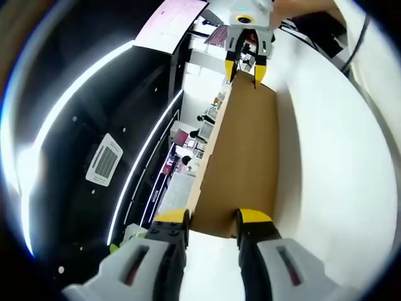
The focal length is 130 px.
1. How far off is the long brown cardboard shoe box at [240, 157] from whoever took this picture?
15.4 cm.
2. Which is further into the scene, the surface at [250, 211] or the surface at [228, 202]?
The surface at [228, 202].
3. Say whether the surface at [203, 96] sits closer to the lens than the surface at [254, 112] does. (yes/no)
No.
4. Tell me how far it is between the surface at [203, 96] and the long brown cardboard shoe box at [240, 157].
574.0 cm.
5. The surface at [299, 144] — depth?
14.5 cm.
